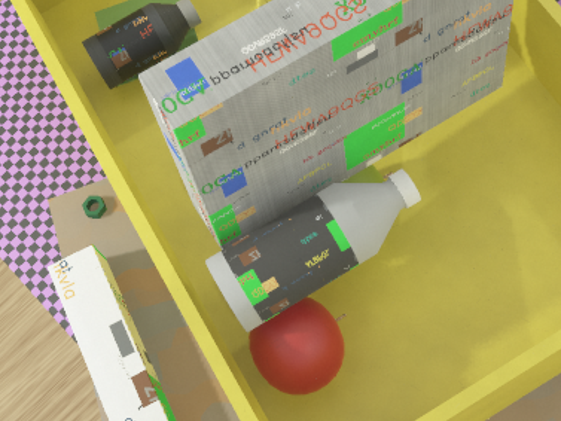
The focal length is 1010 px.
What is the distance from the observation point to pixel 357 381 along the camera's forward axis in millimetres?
876

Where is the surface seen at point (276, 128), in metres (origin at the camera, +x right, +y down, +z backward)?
(-0.003, -0.059, -0.733)

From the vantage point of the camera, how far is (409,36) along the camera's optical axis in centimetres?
73.3

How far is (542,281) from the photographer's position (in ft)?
2.897

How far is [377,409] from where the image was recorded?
0.865 meters

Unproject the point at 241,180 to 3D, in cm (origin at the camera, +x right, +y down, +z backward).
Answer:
(-2.9, -2.3, -76.6)

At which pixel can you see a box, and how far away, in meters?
(341, 67), 0.716 meters

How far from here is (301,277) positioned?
791mm

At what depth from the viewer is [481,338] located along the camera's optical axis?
87.4 cm

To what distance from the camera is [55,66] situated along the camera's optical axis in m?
0.898

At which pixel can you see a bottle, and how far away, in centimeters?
(308, 246), 78.8 centimeters

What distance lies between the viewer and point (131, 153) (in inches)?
38.89
